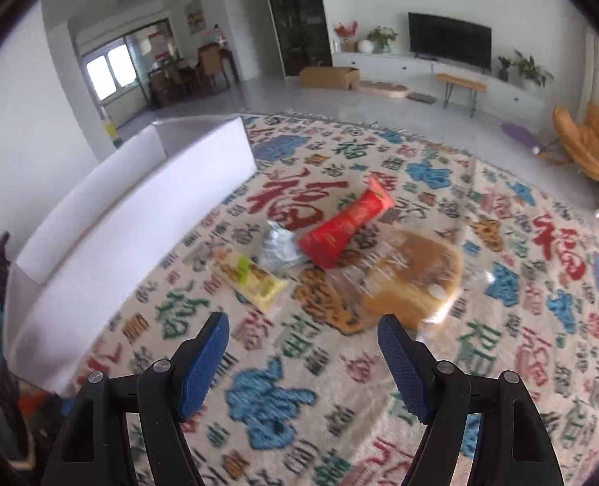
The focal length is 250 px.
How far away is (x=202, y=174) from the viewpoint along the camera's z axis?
1.007ft

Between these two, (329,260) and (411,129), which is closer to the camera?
(329,260)

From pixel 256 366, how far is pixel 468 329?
0.636ft

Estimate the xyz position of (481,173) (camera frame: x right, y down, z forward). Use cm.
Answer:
(29.4, -11.5, 31.1)

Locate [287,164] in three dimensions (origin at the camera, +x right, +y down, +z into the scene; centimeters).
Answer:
(-2.0, -13.0, 39.6)

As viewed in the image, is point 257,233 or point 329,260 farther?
point 257,233

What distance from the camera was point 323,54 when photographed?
2.39 metres

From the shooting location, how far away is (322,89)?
2.42 meters

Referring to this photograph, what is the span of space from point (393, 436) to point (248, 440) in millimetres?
115

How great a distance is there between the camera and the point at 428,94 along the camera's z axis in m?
1.95

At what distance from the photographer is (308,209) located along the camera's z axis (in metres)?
0.31

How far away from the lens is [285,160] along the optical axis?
40.7 centimetres

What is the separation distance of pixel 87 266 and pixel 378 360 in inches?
12.33

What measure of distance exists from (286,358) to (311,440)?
0.07m

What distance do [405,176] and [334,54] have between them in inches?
114.44

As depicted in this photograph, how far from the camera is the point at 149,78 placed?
3.43 m

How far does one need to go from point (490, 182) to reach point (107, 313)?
1.904 ft

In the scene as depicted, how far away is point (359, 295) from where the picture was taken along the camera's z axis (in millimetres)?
186

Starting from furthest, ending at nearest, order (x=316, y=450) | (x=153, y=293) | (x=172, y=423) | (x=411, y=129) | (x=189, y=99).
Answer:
(x=189, y=99), (x=411, y=129), (x=153, y=293), (x=316, y=450), (x=172, y=423)

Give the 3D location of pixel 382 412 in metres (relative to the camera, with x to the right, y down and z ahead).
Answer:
(0.064, 0.130, 0.150)

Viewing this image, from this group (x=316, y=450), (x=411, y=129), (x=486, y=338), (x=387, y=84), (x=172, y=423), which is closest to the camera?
(x=172, y=423)

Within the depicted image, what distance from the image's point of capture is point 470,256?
22.5 cm

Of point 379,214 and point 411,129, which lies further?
point 411,129
